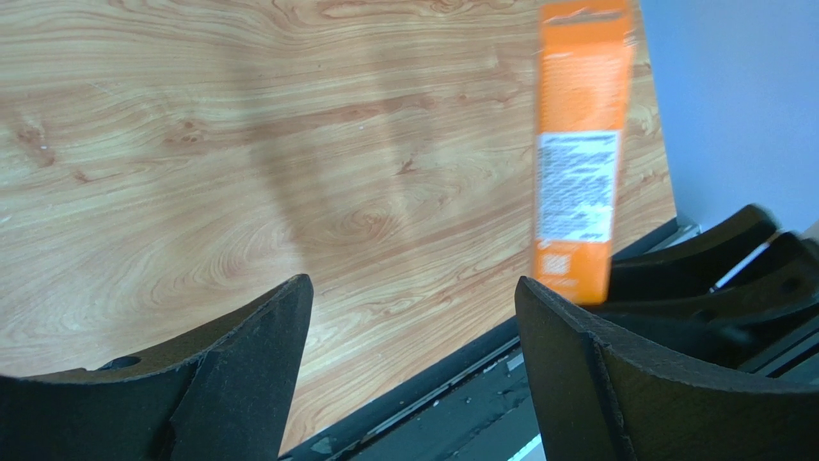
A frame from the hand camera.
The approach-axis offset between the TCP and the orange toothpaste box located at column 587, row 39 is 4 inches.
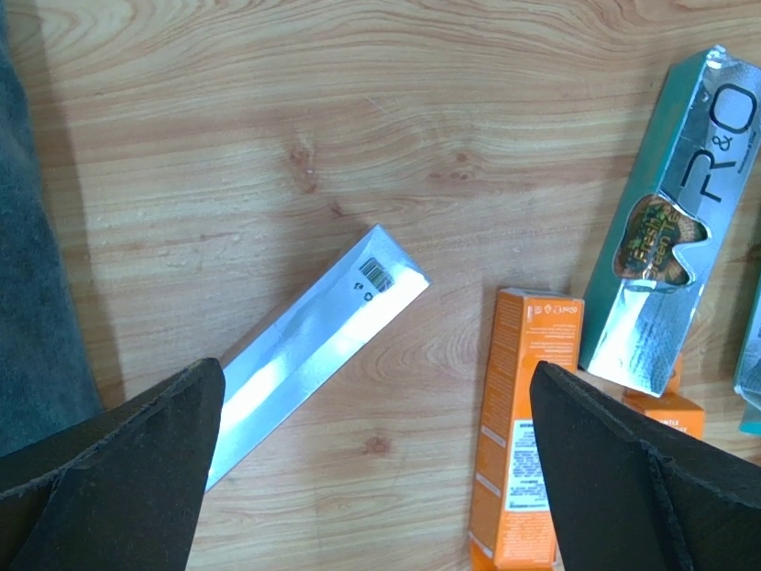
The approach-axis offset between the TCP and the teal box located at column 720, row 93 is 8 inches.
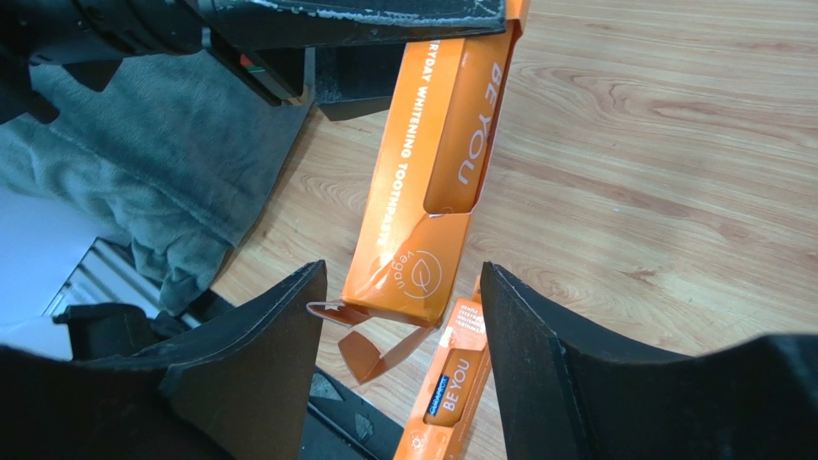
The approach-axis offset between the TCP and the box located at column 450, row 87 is 1 inch.
